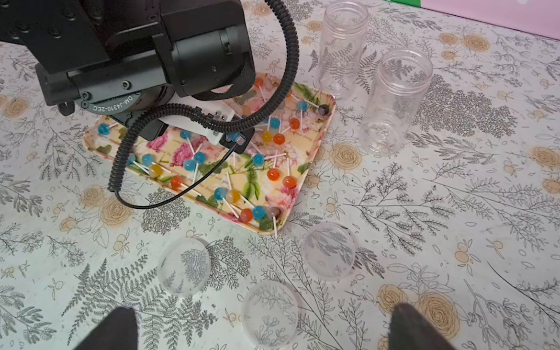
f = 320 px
### Does the spot at pixel (x=301, y=239) sit beyond the 10 inches mark from the camera? Answer in JSON.
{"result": true}

### Does the spot at pixel (x=241, y=27) sit beyond the 3 inches mark from the camera? Answer in JSON.
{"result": true}

### Does the spot at pixel (x=76, y=328) sit beyond the 7 inches mark from the camera? Answer in JSON.
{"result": true}

### Does the spot at pixel (x=12, y=231) sit beyond the 20 inches mark from the camera? Answer in JSON.
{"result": false}

### Does the spot at pixel (x=367, y=215) sit beyond the 20 inches mark from the camera? Answer in JSON.
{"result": false}

